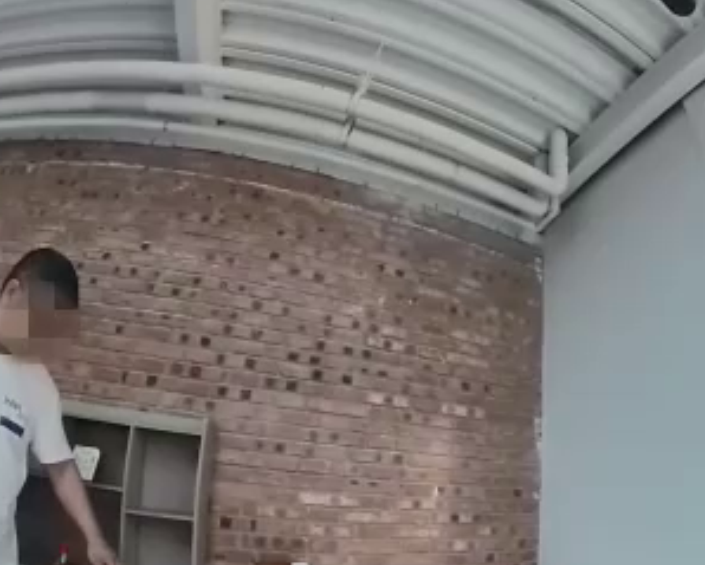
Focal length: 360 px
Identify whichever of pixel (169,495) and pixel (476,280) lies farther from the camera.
Pixel (476,280), I'd say.
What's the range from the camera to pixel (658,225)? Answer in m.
Roughly 1.13 m from the viewpoint.
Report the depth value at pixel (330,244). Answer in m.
I'd estimate 1.74 m.
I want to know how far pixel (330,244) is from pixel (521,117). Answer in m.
They're about 1.17 m apart.
